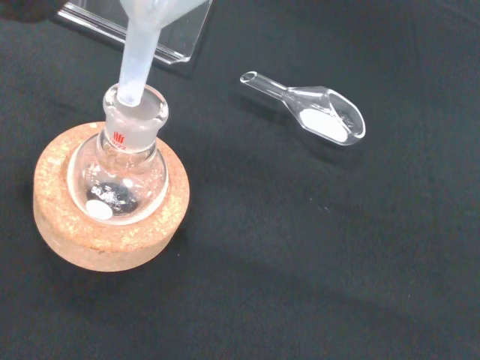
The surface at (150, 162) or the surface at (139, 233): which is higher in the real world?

the surface at (150, 162)

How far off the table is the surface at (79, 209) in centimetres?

approximately 3.2 cm

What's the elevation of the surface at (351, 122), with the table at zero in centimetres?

approximately 1.5 cm

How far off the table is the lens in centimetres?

approximately 24.2 cm

